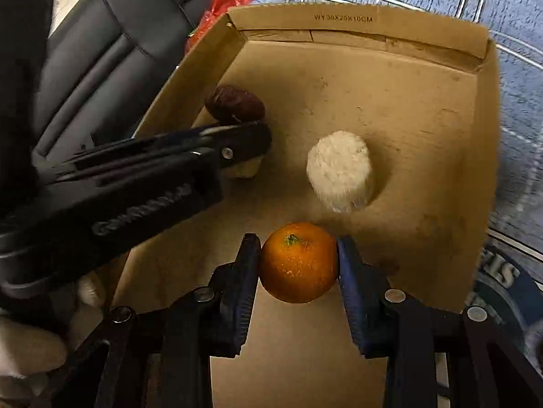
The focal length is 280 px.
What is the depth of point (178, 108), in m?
0.20
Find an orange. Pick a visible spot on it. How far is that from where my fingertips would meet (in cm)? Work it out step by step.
Where the fingertips would meet: pixel (297, 246), depth ~ 12.9 cm
Orange: pixel (298, 262), depth ~ 10.8 cm
Ahead = object depth - fingertip depth = 10.8 - 12.9 = -2.1 cm
Right of the fingertips ~ 0.0 cm
Down from the fingertips ~ 0.1 cm
Total distance = sqrt(ahead**2 + right**2 + down**2) = sqrt((-2.1)**2 + 0.0**2 + 0.1**2) = 2.1 cm
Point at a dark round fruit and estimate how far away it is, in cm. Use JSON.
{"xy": [229, 104], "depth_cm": 15.2}
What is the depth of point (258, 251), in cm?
11.1
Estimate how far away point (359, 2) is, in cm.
20.6
